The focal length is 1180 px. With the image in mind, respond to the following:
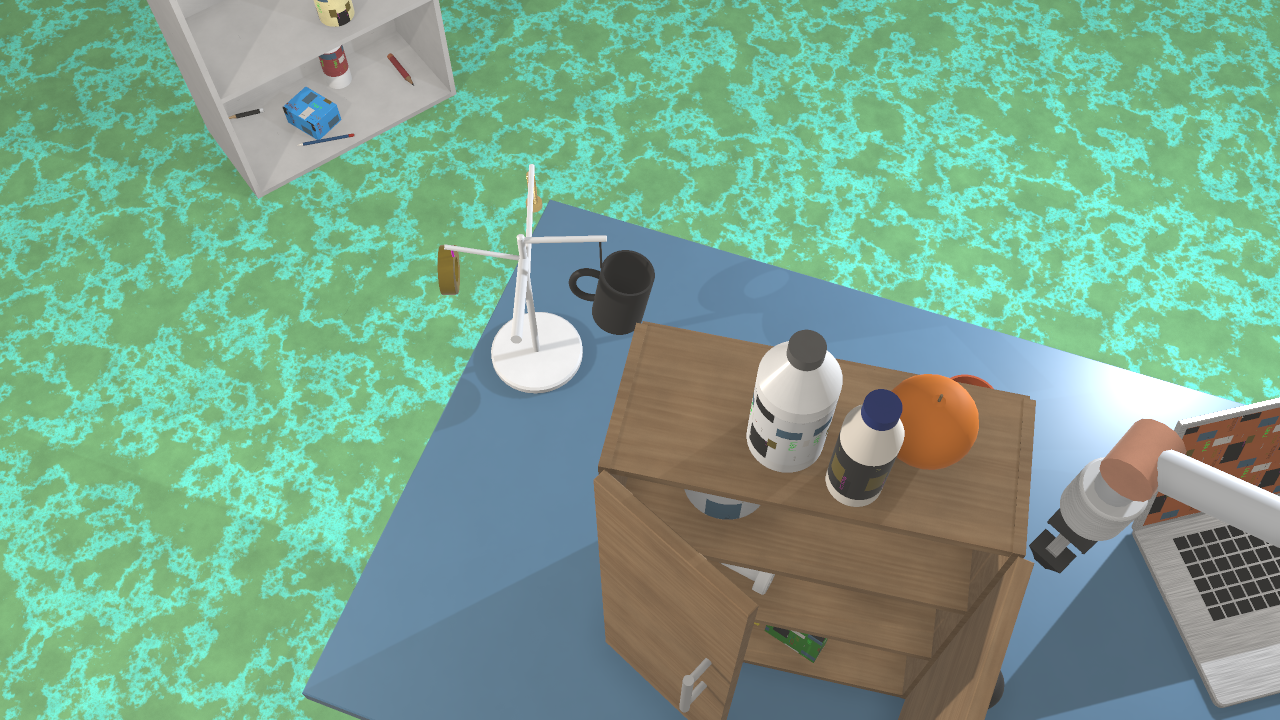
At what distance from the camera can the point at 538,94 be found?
9.131 feet

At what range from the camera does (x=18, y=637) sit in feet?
6.988

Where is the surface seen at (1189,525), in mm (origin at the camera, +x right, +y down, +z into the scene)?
(708, 213, 1519)

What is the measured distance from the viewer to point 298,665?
6.910 feet

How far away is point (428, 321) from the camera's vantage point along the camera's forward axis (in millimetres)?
2468

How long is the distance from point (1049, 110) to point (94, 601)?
2.294 meters

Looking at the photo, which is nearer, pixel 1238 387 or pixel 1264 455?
pixel 1264 455

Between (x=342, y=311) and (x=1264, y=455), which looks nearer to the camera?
(x=1264, y=455)

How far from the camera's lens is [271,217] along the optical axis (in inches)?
102.41

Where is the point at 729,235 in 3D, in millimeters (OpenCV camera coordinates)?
(196, -273, 2580)

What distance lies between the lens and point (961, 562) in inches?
45.64

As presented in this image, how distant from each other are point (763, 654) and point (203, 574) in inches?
48.17

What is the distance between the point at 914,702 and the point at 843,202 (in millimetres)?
1515

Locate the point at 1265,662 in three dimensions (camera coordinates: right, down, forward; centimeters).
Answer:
(75.9, 36.7, 143.0)

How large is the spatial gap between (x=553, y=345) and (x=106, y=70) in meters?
1.775

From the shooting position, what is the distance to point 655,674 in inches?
53.84

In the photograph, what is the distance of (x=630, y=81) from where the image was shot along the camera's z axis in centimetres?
280.4

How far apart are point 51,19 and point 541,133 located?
1.273 m

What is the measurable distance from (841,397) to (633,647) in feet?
1.492

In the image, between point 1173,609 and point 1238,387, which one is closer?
point 1173,609

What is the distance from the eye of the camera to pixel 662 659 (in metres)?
1.292
